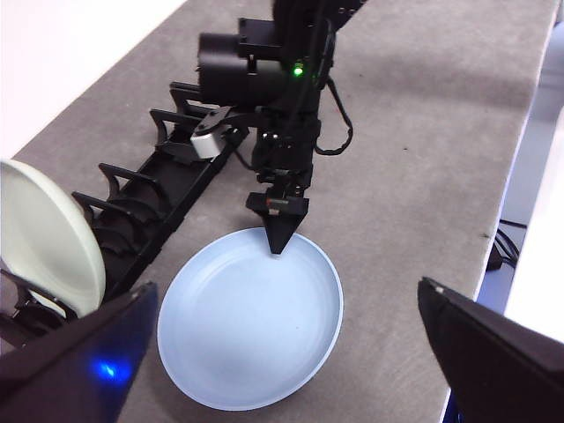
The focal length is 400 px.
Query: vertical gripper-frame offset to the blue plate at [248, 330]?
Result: 19.9 cm down.
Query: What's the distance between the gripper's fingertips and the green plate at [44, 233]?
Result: 43.4 cm.
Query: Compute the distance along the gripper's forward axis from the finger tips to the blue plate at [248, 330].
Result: 24.5 cm.
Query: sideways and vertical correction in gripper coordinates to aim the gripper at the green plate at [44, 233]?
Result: 28.1 cm left and 11.3 cm down.
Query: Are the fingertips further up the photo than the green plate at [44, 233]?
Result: No.
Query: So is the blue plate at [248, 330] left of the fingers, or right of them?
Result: Left.
